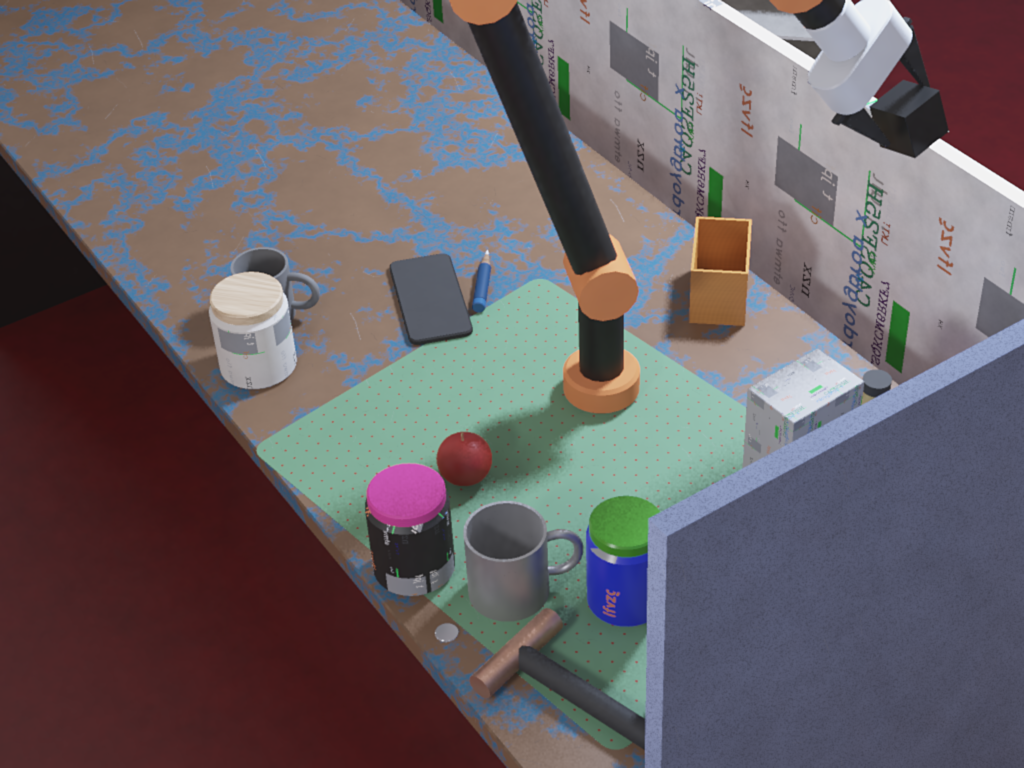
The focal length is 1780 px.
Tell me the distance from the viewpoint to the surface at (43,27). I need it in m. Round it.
~2.7 metres
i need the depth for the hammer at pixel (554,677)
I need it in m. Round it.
~1.7 metres
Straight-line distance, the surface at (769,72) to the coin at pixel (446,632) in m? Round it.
~0.8 metres
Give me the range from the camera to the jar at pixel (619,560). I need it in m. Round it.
~1.7 metres
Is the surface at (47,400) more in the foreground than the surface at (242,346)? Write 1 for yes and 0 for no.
0
